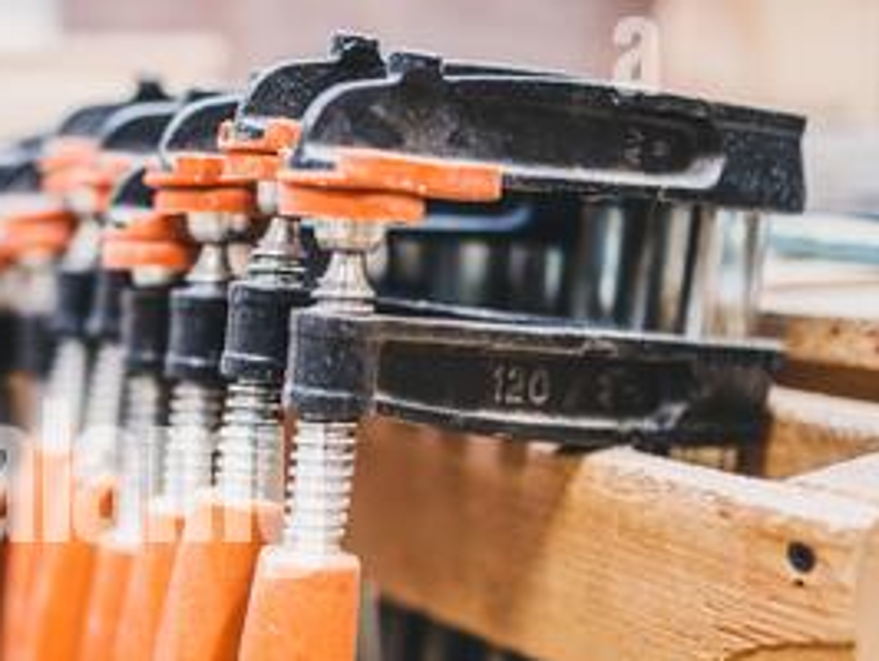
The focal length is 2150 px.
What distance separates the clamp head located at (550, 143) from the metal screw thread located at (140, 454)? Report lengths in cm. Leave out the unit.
19.2
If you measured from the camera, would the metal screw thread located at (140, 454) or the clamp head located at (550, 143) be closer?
clamp head
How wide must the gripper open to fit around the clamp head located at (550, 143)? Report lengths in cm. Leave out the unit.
3.2
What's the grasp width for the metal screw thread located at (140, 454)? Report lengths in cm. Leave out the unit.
1.2
